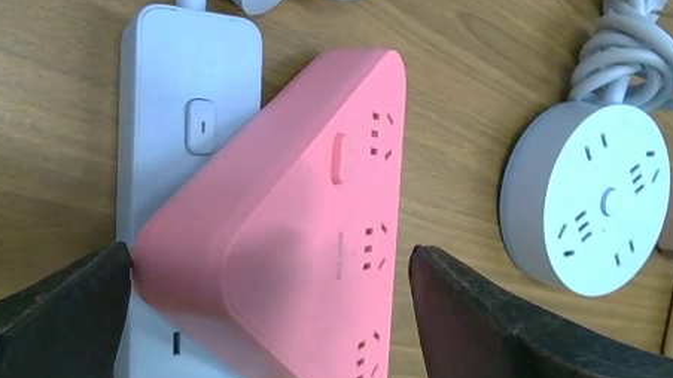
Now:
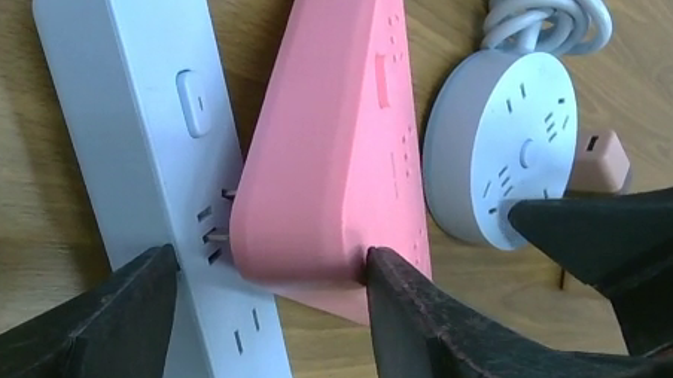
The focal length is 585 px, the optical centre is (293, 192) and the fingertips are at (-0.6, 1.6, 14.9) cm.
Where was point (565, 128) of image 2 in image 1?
[654, 181]
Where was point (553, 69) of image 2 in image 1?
[639, 122]
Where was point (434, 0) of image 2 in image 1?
[519, 54]
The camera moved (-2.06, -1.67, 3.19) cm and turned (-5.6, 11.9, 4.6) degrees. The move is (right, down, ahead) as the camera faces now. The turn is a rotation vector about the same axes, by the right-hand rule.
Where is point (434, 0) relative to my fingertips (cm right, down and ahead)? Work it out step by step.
In image 1: (519, 54)
Lens distortion: small
With the camera's turn undone = (519, 54) rotated by (5.6, -11.9, -4.6) degrees = (379, -11)
Disparity in x = 379 - 434 = -55 px
Pixels from centre = 379 - 293 = 86 px
Depth = (focal length * move right - pixels from centre * move ahead) / disparity = (585 * (-2.06) - 86 * 3.19) / (-55) = (-1205.1 - 274.34) / (-55) = -1479.44 / (-55) = 26.9 cm
Right of the camera = (x - centre x) * depth / focal length = (434 - 293) * 26.9 / 585 = 6.5 cm
Down from the camera = (y - centre y) * depth / focal length = (0 - 192) * 26.9 / 585 = -8.8 cm
Offset = (right, down, depth) - fingertips = (6.5, -8.8, 26.9) - (-0.6, 1.6, 14.9) = (7.1, -10.4, 12.0) cm
Between the fingers? no
